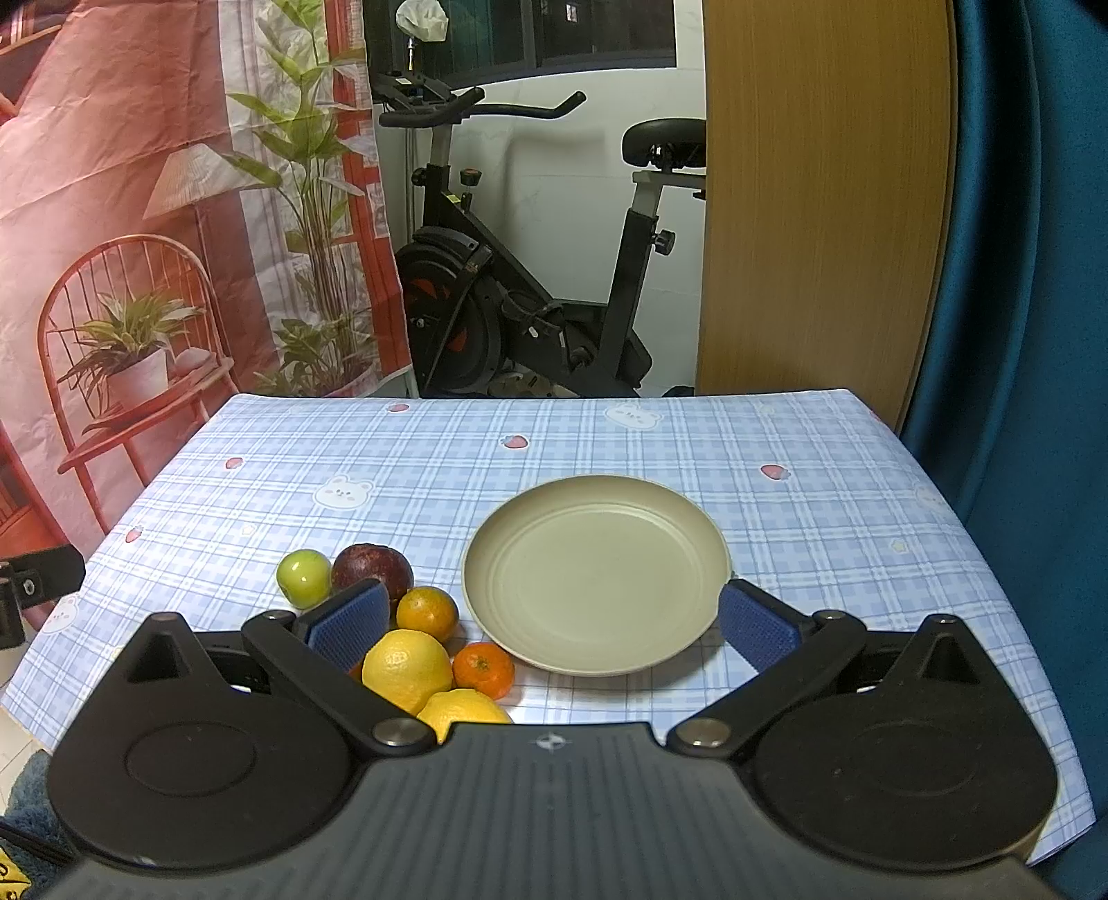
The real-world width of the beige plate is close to 20 centimeters.
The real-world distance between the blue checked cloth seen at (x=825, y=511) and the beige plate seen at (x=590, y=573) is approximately 22 centimeters.
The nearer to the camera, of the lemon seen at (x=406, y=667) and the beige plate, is the lemon.
